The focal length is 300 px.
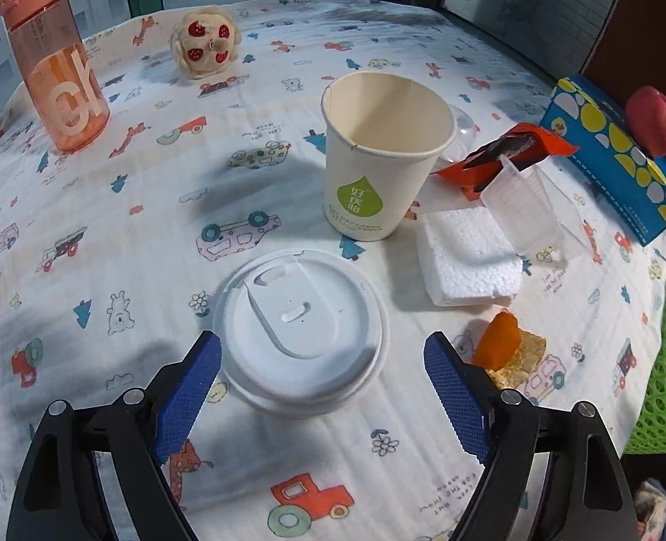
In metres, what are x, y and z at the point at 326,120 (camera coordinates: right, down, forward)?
(-0.002, -0.062, 0.112)

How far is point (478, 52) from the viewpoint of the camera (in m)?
0.399

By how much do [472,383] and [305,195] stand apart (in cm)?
15.7

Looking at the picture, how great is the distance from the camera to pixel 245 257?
0.171 metres

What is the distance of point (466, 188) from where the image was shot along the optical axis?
0.205m

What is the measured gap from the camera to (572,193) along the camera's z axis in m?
0.239

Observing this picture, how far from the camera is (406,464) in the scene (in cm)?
12.8

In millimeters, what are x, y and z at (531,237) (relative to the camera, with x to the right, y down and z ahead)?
(108, -16, 135)

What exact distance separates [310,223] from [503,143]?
137 millimetres

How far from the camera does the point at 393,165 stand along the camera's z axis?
0.374 ft

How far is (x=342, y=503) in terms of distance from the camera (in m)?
0.116

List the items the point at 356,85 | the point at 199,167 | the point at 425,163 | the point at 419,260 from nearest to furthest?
the point at 425,163
the point at 356,85
the point at 419,260
the point at 199,167

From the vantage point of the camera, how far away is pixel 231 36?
23.5 cm

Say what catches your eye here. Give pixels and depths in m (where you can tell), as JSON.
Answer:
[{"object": "orange snack scrap", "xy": [500, 344], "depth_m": 0.141}, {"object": "plush toy", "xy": [207, 42], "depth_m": 0.216}, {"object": "empty paper cup", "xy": [384, 156], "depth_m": 0.109}, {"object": "clear plastic container", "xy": [534, 204]}, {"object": "white plastic cup lid", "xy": [302, 335], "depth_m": 0.138}, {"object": "foam block", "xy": [466, 262], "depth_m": 0.157}]

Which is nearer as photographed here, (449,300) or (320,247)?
(449,300)

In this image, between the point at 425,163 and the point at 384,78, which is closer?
the point at 425,163

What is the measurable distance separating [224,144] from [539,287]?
0.878 feet

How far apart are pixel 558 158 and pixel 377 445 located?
0.360 meters
